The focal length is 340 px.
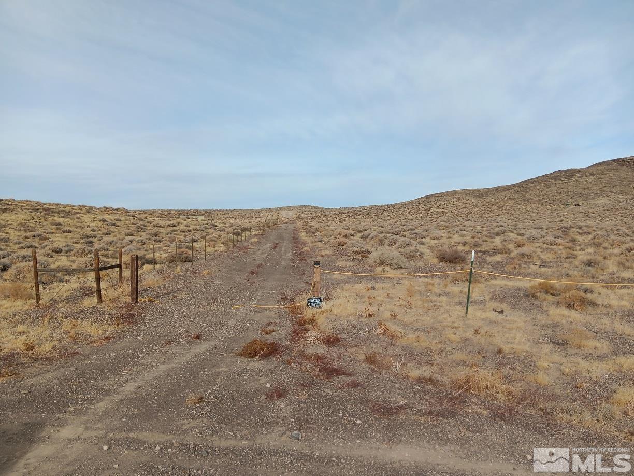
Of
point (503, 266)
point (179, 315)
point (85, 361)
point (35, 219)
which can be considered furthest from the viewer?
point (35, 219)

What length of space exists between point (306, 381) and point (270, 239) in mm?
27710

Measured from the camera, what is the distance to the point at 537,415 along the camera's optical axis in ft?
16.8

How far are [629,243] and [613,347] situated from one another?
17082mm

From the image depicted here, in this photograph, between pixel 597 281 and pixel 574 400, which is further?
pixel 597 281

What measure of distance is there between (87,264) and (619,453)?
20.7 metres

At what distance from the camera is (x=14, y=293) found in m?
11.0

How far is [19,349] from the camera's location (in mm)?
7023

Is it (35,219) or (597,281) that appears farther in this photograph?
(35,219)

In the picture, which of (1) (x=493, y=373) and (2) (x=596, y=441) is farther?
(1) (x=493, y=373)

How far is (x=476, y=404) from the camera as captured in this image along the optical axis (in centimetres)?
538

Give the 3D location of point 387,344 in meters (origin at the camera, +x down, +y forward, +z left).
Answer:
(2.46, 7.86, -1.62)

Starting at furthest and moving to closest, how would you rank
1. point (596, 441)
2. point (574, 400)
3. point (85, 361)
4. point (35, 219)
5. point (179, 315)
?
point (35, 219) > point (179, 315) > point (85, 361) > point (574, 400) > point (596, 441)

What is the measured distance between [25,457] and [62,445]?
35cm

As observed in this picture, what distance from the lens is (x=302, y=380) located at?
19.9 ft

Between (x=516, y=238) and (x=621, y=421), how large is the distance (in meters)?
23.6

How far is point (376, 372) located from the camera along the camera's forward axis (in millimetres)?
6449

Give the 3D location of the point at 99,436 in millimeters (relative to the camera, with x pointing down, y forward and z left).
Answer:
(2597, 4465, 2855)

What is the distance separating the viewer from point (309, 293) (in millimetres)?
12625

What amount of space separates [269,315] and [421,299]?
17.3 feet

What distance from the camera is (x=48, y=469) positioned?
12.7 ft

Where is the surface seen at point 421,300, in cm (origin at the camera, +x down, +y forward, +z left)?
(213, 1161, -357)

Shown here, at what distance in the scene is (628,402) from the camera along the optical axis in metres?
5.28
